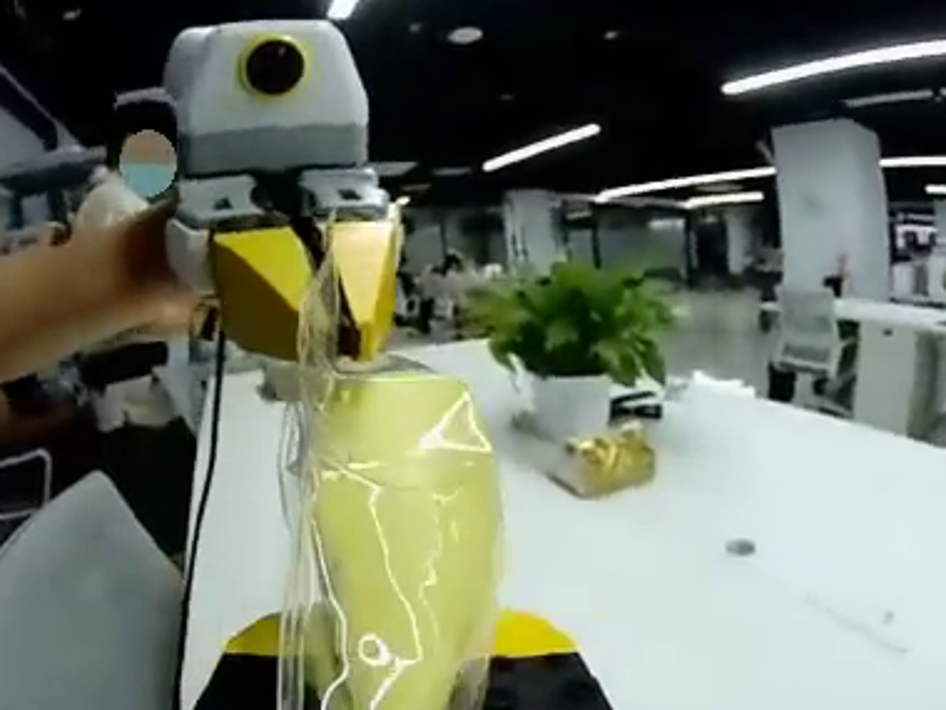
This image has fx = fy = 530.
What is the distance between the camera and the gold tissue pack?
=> roughly 682 mm
